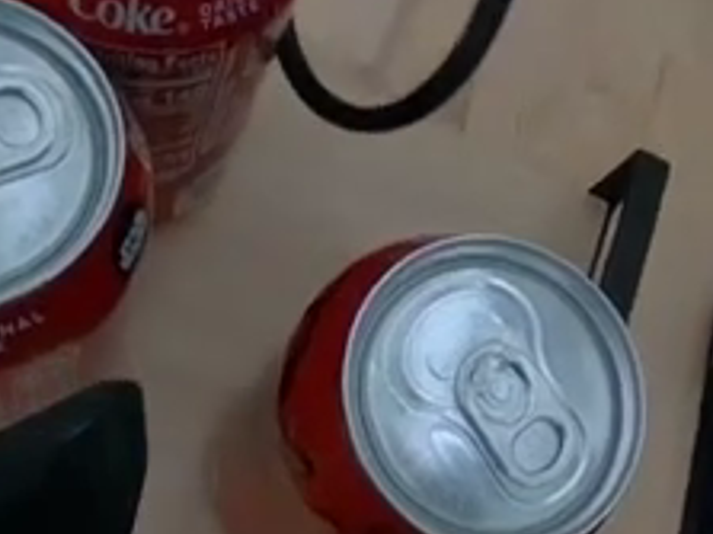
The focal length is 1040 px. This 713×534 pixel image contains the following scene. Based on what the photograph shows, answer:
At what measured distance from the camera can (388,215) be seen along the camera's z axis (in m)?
0.312

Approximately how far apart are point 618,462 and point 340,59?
348 mm

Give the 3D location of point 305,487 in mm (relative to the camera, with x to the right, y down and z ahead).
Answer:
(-8, 37, 174)

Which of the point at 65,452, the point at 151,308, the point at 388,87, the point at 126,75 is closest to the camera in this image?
the point at 65,452

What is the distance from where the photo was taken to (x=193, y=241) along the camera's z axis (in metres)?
0.293

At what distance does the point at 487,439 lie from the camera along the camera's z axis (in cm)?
16.6

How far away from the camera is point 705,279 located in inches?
19.94

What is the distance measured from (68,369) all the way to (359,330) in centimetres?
5.9

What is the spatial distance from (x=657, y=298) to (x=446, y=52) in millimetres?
158

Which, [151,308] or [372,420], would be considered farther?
[151,308]

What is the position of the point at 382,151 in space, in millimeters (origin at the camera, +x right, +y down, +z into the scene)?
(8, -35, 317)

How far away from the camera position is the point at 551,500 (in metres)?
0.167

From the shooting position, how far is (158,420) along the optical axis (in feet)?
0.904

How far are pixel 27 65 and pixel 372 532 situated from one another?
93mm

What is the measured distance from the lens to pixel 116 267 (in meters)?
0.173

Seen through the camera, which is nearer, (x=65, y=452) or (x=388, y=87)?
(x=65, y=452)

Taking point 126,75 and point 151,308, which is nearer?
point 126,75

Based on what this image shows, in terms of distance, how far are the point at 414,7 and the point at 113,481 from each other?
1.446 feet

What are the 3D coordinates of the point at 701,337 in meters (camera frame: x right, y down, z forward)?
(0.168, 0.034, 0.495)

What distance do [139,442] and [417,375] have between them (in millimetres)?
67

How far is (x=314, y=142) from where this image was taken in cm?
31.2

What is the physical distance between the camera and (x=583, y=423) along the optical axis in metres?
0.172

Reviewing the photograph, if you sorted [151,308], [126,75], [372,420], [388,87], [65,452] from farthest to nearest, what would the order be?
[388,87]
[151,308]
[126,75]
[372,420]
[65,452]
